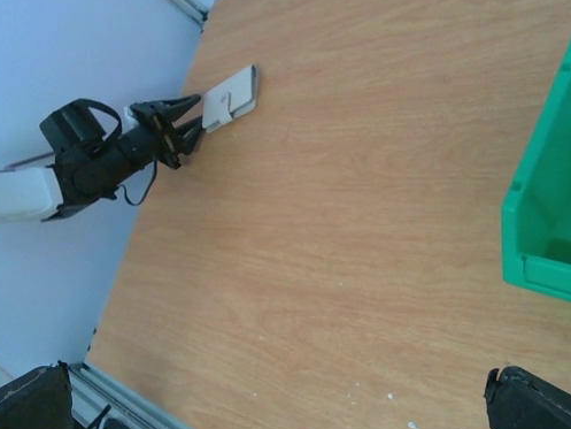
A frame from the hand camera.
1. Distance of the green tray near x=553, y=269 from the lens?
It's roughly 301 mm from the lens.
2. Compute the depth of the surface at x=523, y=262 in camera coordinates.
I'd say 313 mm.
3. How far back from the lens is the surface at x=134, y=342?
About 654 mm.
4. Could you tell me how far apart the green tray near x=553, y=269 and the surface at x=414, y=355 really are?
My estimate is 137 mm.
5. Is the surface at x=478, y=389 or is the surface at x=441, y=105 the farther one from the camera?
It's the surface at x=441, y=105.
